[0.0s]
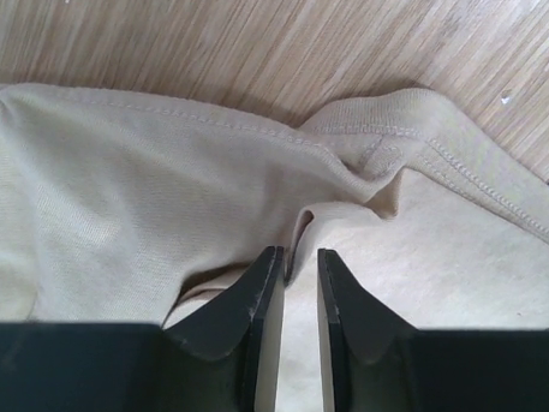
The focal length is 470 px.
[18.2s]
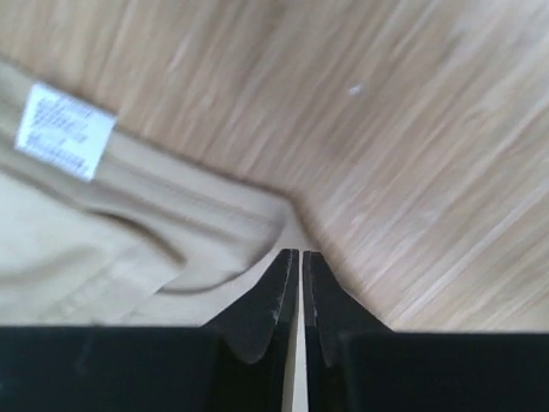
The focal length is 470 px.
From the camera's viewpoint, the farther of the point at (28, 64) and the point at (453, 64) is the point at (28, 64).
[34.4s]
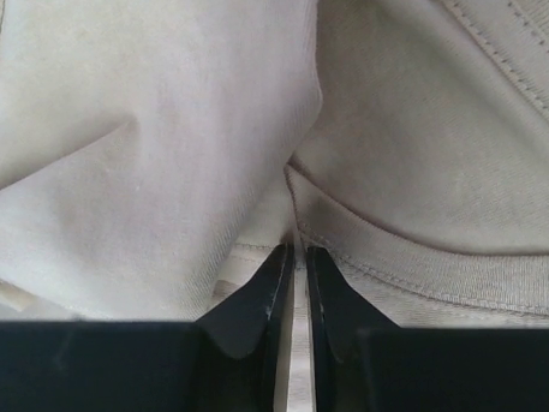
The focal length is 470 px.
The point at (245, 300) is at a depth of 10.0 centimetres.
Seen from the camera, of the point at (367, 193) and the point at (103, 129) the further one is the point at (103, 129).
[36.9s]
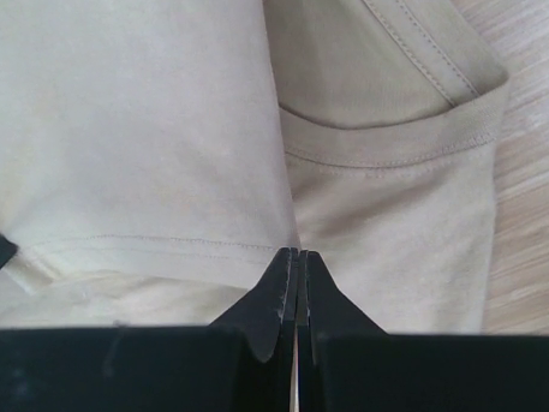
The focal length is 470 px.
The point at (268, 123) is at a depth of 19.0 centimetres.
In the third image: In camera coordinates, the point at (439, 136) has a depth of 11.5 centimetres.
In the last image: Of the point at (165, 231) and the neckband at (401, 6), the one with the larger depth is the point at (165, 231).
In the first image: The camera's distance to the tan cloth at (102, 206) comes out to 16.5 centimetres.
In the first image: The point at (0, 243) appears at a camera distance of 18.4 centimetres.
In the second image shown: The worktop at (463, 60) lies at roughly 14.3 centimetres from the camera.
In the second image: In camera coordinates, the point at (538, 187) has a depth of 15.6 centimetres.
